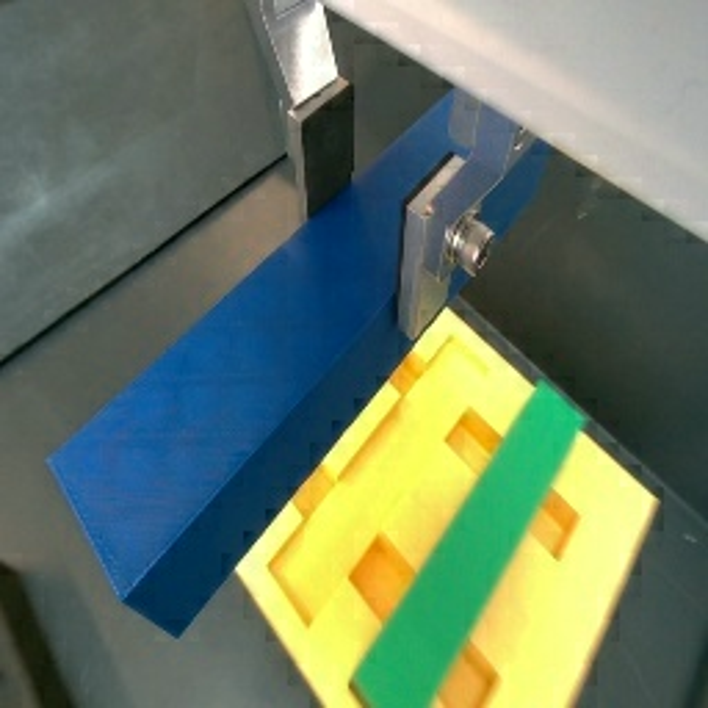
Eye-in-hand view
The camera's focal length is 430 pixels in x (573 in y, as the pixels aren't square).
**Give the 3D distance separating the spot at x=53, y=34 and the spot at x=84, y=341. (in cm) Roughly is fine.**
22 cm

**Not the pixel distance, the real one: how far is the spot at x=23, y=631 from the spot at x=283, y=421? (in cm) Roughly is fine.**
28 cm

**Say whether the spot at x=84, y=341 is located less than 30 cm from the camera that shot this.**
nope

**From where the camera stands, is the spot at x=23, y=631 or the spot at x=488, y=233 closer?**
the spot at x=488, y=233

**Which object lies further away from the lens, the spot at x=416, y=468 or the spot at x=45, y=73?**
the spot at x=45, y=73

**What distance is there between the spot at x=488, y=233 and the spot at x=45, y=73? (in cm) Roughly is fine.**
47 cm

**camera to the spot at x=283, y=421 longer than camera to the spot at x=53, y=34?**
nope

